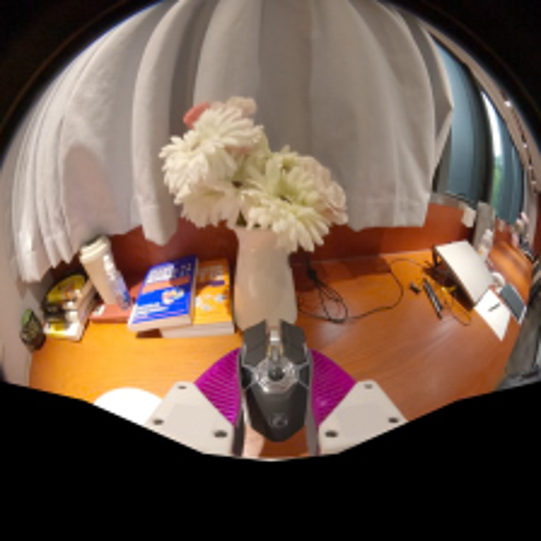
Judging by eye, point (443, 259) is 490 mm from the camera.
Measured in 3D, the distance from point (254, 264) to point (95, 291) is 491 mm.
A straight line from point (201, 165) to point (443, 259) would be 681 mm long.
From where the picture was taken, point (95, 291) is about 437 mm away.
The camera sees point (201, 165) at a depth of 175 mm.
Between point (254, 264) and point (216, 257), the one that lies farther from the camera is point (216, 257).
Point (431, 225) and point (216, 257) sit about 784 mm from each other.
Of point (211, 165) and point (431, 225), the camera is closer to point (211, 165).
